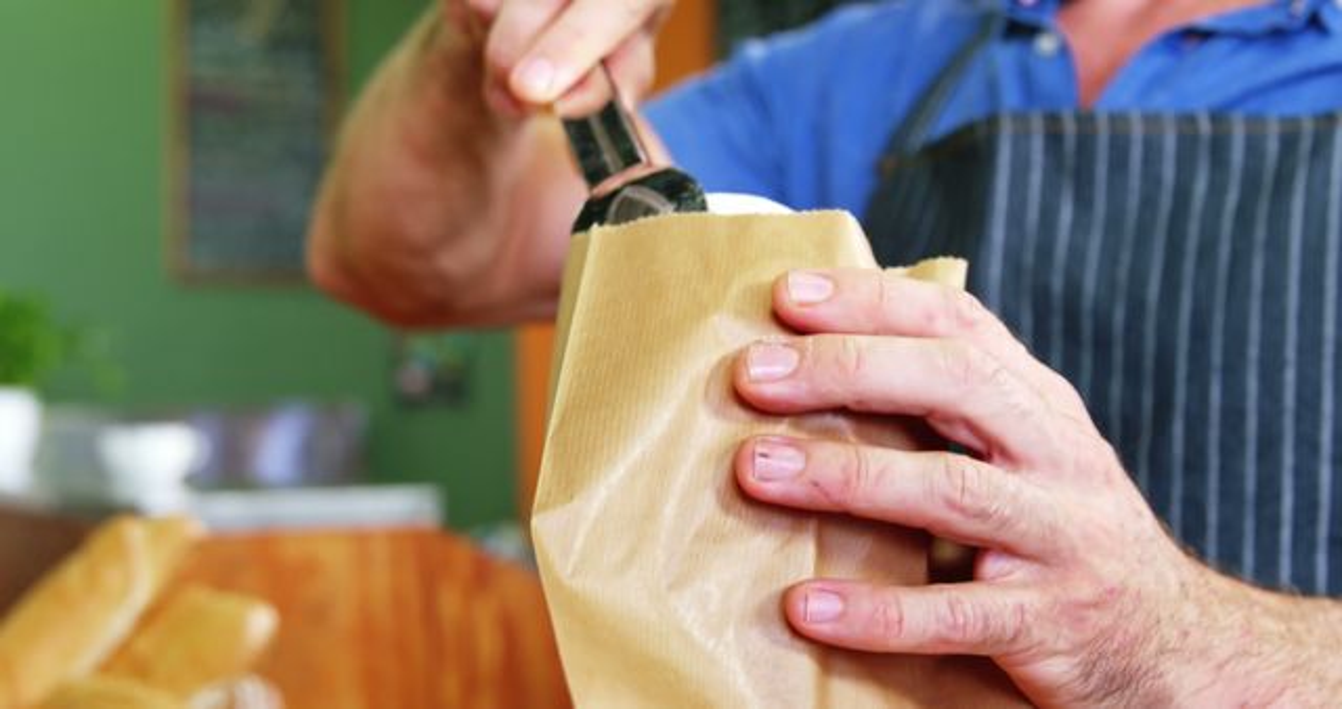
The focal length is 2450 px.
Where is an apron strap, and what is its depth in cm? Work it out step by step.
Location: (940, 93)
Opposite edges: (881, 170), (999, 11)
Apparent size = sqrt((999 - 881)^2 + (170 - 11)^2) = 198 px
True size: about 8.0 cm
Depth = focal length * true size / apparent size = 2450 * 8.0 / 198 = 99.0 cm
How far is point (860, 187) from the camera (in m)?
1.017
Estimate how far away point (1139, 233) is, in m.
0.912
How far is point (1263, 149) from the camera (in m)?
0.895
